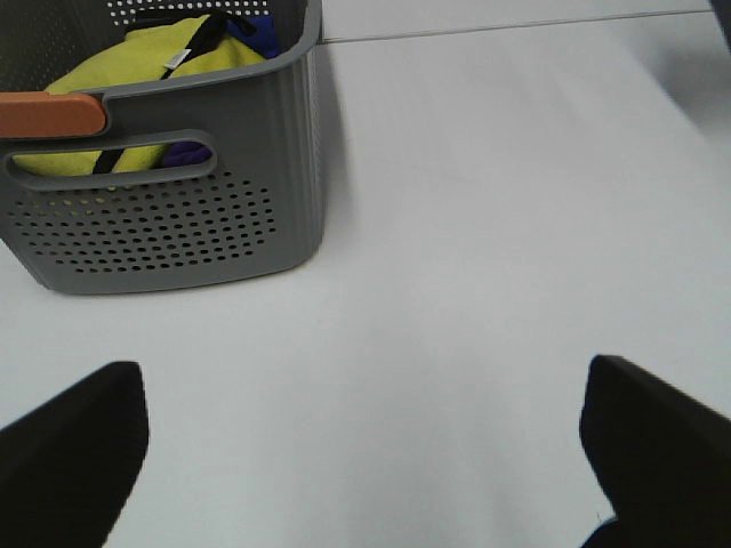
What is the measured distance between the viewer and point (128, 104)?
0.275 m

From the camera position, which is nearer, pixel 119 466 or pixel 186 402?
pixel 119 466

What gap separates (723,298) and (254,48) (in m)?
0.426

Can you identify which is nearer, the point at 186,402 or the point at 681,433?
the point at 681,433

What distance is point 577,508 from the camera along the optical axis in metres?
0.310

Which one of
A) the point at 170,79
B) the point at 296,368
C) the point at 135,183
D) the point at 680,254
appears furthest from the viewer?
the point at 680,254

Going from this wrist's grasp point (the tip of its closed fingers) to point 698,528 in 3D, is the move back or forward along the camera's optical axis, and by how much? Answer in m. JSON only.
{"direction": "back", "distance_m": 0.036}

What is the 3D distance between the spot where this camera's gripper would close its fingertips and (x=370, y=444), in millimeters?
229

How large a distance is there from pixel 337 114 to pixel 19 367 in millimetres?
328

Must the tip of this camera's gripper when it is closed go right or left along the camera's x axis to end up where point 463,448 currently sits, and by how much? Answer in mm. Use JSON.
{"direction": "right", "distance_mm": 59}

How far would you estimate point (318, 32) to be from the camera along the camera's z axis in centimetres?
30.9

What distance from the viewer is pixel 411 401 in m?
0.350

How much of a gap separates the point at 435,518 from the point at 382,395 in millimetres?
76

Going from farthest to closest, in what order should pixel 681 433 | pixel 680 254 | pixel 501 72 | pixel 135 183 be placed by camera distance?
1. pixel 501 72
2. pixel 680 254
3. pixel 135 183
4. pixel 681 433

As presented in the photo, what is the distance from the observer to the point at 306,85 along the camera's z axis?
31.1cm

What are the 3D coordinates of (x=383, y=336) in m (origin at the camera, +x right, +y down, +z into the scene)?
(0.013, 0.059, 0.379)

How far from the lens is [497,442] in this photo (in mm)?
333

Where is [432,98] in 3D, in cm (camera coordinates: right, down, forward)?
(6.7, -14.5, 54.6)

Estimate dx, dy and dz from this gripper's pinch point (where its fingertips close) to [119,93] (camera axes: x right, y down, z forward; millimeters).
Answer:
(-115, -105, 148)

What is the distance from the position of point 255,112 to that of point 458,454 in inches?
8.83

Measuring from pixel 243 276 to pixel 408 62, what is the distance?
1.021 feet

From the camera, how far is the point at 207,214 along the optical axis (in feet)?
1.137

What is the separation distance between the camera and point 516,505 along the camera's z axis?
312 mm

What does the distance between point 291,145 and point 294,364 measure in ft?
0.466

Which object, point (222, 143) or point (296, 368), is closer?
point (222, 143)

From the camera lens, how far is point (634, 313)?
1.265 ft

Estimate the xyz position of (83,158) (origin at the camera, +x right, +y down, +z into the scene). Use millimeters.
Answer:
(-161, -52, 327)
